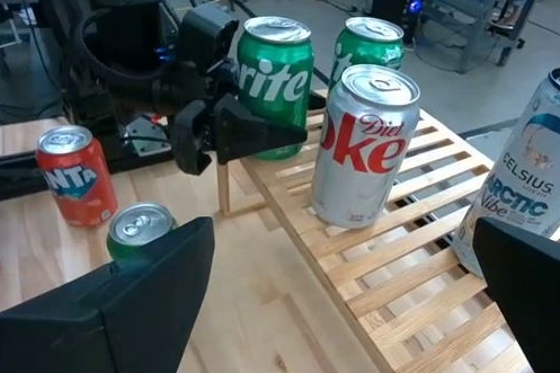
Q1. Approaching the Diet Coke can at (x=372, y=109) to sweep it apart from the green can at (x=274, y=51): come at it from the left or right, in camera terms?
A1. left

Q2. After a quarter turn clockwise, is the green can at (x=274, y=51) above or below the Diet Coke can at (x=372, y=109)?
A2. above

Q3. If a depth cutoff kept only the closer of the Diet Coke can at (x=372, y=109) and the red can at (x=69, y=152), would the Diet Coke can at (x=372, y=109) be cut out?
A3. no

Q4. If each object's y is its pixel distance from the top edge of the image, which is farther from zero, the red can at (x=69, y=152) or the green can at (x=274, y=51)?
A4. the red can

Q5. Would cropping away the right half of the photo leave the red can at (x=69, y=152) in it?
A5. yes

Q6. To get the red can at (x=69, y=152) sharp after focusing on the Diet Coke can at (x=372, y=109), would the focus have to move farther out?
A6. yes

